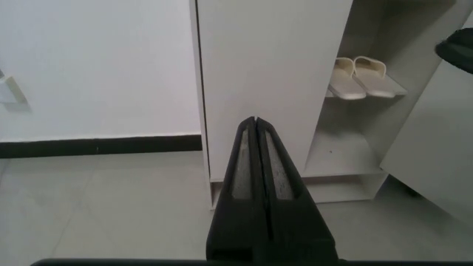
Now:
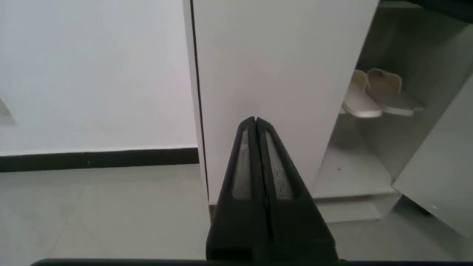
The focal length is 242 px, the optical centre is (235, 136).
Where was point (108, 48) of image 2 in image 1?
[117, 39]
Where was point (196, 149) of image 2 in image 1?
[199, 136]
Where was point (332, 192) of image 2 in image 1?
[323, 171]
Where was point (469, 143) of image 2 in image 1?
[443, 120]
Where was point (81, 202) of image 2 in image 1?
[91, 185]
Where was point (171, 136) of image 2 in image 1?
[175, 123]
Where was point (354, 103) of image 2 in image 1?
[341, 87]
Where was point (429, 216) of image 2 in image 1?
[418, 196]
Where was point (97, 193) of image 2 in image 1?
[106, 177]
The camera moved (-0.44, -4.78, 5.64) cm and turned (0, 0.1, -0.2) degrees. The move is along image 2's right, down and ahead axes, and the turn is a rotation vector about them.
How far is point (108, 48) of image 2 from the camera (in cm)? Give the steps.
Match in image 1: (117, 39)
Lens distortion: small
Without the rotation = (117, 39) rotated by (0, -0.1, 0.2) degrees = (117, 39)
Disparity in x = 117 − 108 = 9 px, too small to triangulate
Depth by eye ≈ 61.2 cm
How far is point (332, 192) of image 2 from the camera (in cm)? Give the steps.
Match in image 1: (323, 171)
Lens distortion: small
Without the rotation = (323, 171) rotated by (0, -0.1, 0.2) degrees = (322, 171)
Disparity in y = 171 − 192 = -21 px
Pixels from centre = 171 − 136 = 35 px
Depth = (focal length × move down − pixels from centre × move ahead) ÷ disparity = (242 × (-4.78) − 35 × 5.64) ÷ (-21) = (-1156.76 − 197.4) ÷ (-21) = -1354.16 ÷ (-21) = 64.5 cm
